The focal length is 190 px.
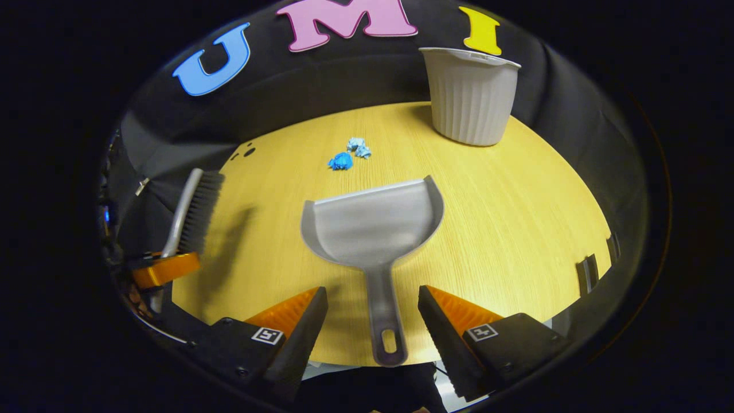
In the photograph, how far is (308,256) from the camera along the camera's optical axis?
0.26 meters

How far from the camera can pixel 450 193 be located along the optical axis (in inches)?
10.70

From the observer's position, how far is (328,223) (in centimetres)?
27.7

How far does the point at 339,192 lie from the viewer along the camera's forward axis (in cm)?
32.0

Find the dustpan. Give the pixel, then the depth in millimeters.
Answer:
(375, 229), 257 millimeters

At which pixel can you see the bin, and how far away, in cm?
(470, 94), 22.2 cm

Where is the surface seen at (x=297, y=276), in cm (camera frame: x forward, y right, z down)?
(23.7, -10.2, 10.7)

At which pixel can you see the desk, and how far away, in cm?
(516,218), 21.8 cm

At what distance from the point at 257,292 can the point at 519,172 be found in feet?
1.76

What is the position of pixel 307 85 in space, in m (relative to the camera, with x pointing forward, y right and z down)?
(0.406, -0.183, -0.429)

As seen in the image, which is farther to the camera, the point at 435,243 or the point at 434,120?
the point at 434,120

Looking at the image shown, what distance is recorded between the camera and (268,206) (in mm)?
334

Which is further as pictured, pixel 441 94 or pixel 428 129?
pixel 428 129

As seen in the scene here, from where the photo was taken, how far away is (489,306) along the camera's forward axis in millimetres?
159

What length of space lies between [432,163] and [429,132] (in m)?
0.14

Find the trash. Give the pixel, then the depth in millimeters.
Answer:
(345, 158), 344 millimeters

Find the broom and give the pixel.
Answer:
[198, 212]

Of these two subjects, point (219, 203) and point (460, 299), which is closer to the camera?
point (460, 299)

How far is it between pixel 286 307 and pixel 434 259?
182 mm

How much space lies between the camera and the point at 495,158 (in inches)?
11.84

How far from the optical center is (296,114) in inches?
20.36

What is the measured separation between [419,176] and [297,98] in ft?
1.59
